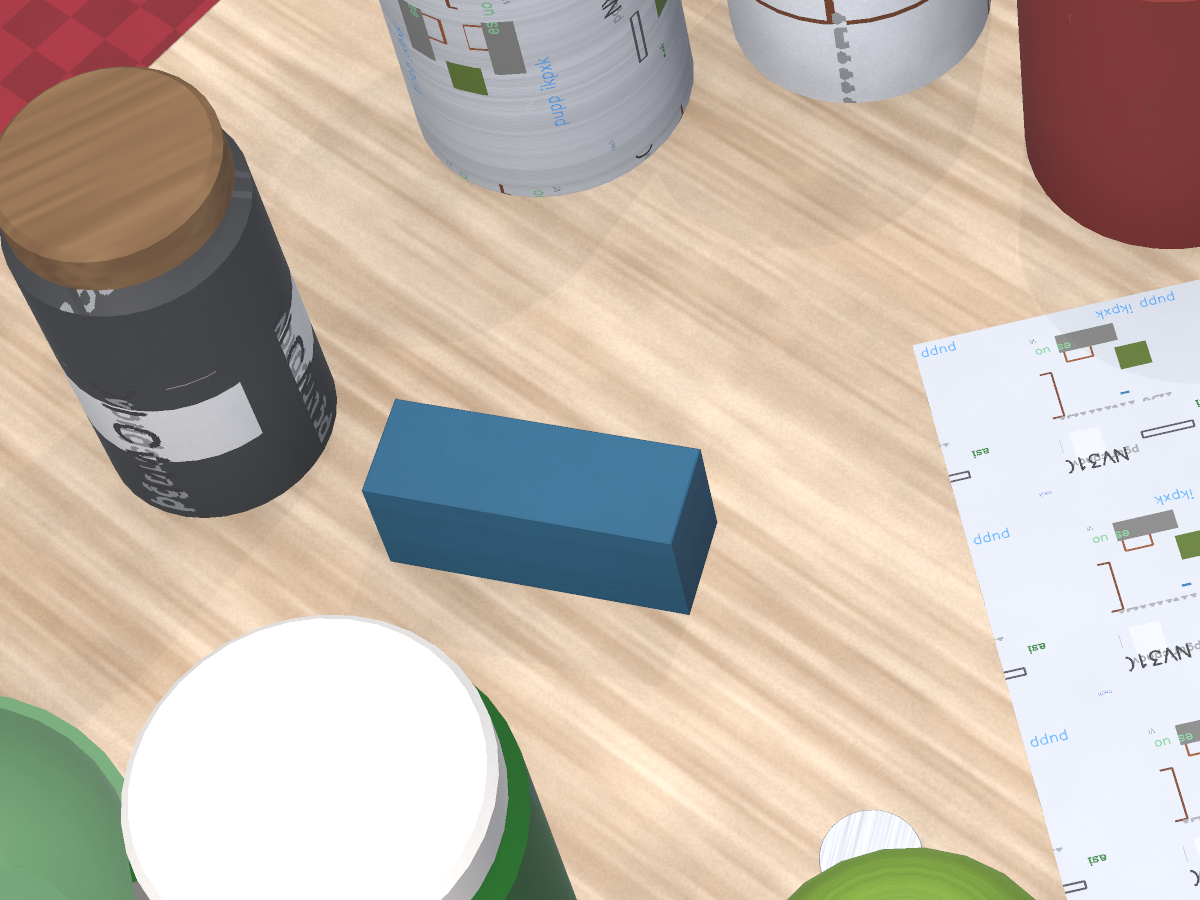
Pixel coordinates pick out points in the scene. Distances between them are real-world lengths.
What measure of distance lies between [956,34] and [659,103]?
0.080m

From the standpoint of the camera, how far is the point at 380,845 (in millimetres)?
628

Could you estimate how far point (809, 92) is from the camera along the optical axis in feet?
2.775

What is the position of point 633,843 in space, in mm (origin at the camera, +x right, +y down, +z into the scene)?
(8, 92, 748)

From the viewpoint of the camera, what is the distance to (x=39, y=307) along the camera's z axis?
74.0 centimetres

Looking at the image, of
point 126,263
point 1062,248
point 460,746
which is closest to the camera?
point 460,746

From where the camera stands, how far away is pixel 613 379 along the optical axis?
0.817 m

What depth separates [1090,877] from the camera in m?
0.727

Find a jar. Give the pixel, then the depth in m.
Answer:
(163, 291), 0.729 m

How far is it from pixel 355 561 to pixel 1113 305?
0.201m

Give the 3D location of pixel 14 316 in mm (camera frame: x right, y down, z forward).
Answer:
(-157, -36, 856)

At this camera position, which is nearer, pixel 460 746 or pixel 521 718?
pixel 460 746

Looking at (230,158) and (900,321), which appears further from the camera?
(900,321)

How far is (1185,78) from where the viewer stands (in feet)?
2.474

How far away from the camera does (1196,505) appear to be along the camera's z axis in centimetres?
77.3

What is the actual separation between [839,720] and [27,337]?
0.248 metres

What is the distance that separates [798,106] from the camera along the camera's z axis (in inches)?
33.65

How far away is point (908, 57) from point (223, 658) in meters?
0.277
